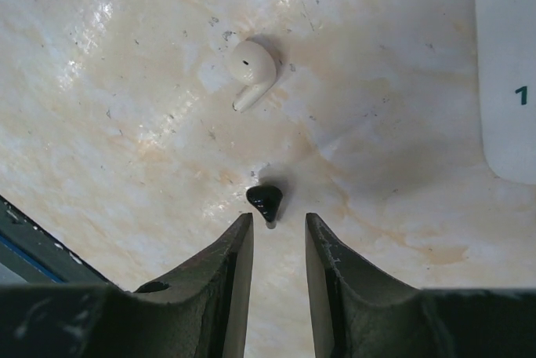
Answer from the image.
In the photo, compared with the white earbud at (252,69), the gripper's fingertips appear lower.
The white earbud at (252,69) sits 6 cm from the gripper's fingertips.
